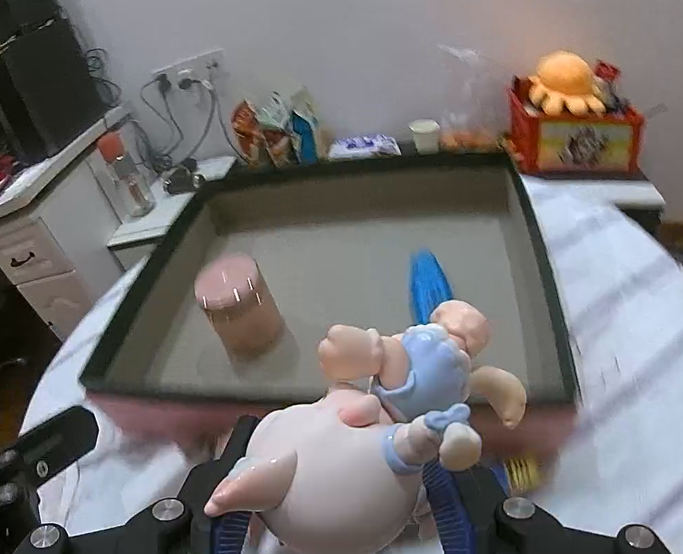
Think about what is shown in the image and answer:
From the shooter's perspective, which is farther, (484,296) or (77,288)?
(77,288)

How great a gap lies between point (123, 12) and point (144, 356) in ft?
4.06

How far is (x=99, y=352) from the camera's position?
0.824ft

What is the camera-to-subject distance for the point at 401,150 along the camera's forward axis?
1154 millimetres

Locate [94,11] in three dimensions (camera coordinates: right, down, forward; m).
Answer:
(-0.761, -0.860, 0.985)

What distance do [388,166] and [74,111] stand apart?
3.637ft

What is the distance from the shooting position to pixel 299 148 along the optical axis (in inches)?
44.68

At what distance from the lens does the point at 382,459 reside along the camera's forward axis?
8.5 cm

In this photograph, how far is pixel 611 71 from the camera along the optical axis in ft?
2.94

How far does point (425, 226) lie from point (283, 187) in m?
0.13

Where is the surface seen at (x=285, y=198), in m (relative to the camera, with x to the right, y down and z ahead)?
(-0.051, -0.073, 0.391)

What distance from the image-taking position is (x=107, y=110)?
3.764ft

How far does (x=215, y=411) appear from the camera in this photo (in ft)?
0.68

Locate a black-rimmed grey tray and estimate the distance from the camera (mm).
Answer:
(536,236), 246 mm

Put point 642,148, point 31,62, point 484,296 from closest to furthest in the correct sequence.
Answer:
point 484,296 < point 31,62 < point 642,148

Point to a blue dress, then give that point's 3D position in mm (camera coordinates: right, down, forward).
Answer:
[427,371], at (21, 22, 99)

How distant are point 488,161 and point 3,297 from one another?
208.4cm

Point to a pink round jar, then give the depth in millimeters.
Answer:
(241, 306), 259 millimeters

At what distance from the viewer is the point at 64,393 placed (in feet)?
0.98

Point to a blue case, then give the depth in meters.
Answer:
[428, 281], 0.280 meters

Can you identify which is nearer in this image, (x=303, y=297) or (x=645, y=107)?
(x=303, y=297)
